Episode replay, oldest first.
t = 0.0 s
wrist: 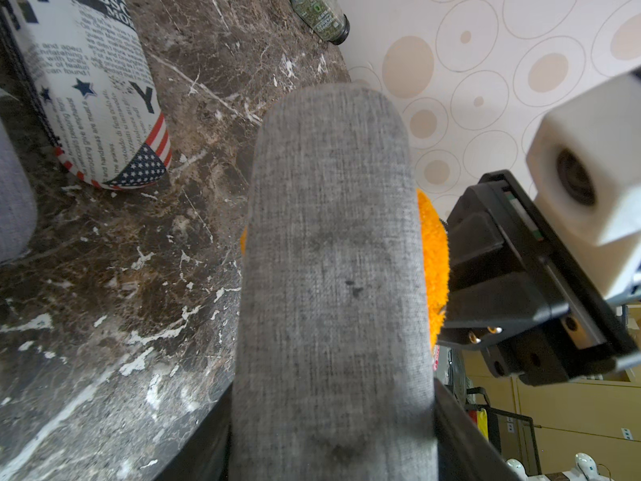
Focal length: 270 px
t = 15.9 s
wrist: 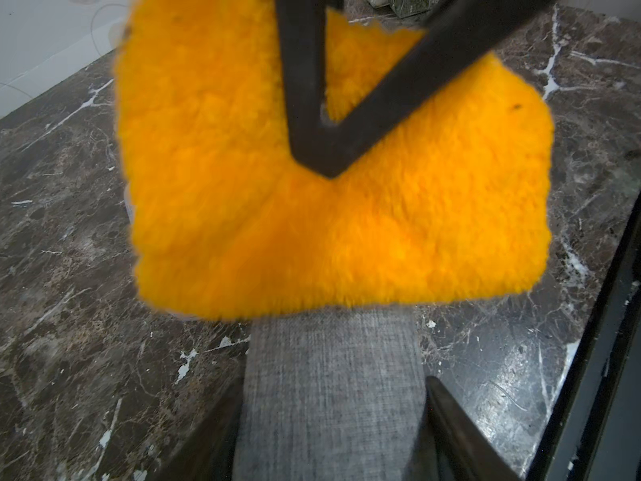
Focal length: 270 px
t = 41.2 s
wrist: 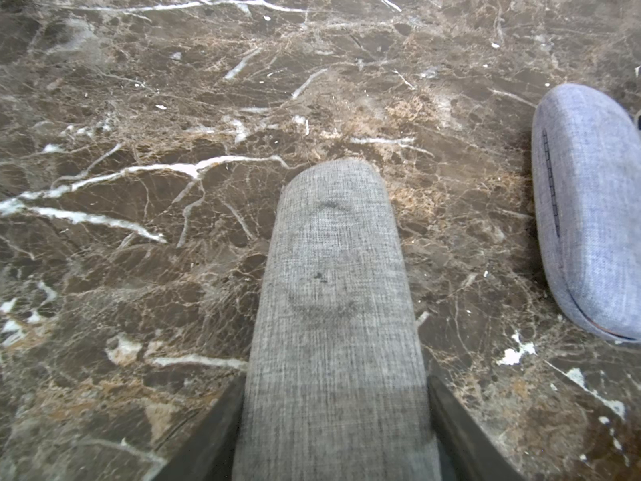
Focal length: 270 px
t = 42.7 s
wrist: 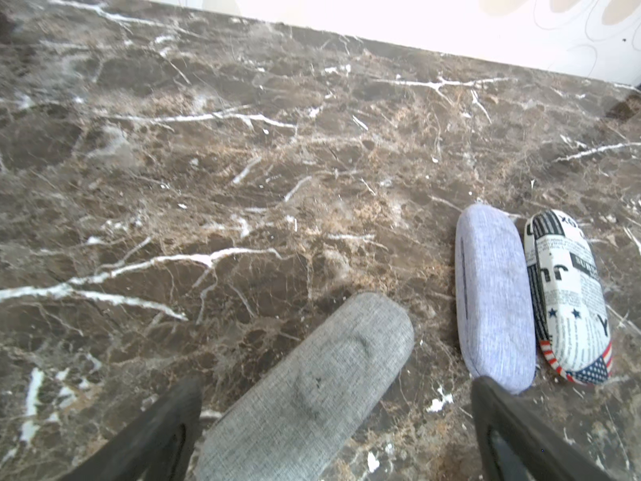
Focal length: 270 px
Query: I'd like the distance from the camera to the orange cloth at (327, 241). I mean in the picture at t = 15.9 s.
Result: 7.6 centimeters
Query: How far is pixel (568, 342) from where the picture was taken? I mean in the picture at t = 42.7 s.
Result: 20.8 centimeters
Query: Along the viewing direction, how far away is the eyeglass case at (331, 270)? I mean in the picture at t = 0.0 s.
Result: 8.0 centimeters
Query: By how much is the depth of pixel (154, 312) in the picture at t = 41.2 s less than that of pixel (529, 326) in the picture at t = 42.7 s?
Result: 6.7 centimeters
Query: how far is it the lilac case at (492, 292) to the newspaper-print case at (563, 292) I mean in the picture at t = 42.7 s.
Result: 7.5 centimeters
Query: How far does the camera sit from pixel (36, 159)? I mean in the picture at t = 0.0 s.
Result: 15.4 centimeters
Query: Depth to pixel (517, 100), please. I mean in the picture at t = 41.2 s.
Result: 21.4 centimeters
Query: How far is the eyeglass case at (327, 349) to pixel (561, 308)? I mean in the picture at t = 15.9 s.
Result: 21.1 centimeters
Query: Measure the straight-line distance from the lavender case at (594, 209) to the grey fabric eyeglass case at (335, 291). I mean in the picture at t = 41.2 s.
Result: 14.5 centimeters
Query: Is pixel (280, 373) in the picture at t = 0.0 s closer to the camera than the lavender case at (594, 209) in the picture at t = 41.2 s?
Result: yes
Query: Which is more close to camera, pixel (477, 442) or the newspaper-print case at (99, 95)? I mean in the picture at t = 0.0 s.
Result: pixel (477, 442)
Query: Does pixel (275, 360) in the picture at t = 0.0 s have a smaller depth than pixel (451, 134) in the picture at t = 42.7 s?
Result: yes
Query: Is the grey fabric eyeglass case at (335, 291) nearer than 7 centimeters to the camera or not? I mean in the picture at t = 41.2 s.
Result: no
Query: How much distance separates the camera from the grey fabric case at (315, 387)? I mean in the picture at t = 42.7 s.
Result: 17.4 centimeters
